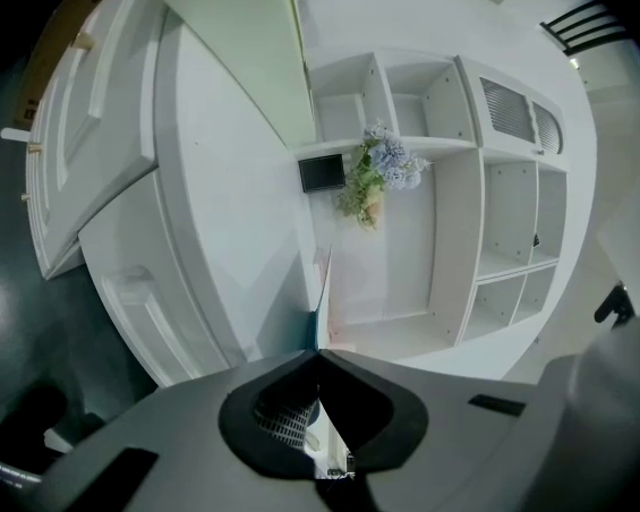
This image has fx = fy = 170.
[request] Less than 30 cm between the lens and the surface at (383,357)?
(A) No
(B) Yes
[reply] A
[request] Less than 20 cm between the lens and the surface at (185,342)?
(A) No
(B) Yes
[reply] B
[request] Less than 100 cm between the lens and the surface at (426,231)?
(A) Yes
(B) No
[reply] A
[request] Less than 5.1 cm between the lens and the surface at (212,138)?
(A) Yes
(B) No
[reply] B
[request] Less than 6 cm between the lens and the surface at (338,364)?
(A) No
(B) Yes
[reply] A
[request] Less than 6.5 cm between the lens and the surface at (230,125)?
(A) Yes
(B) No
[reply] B
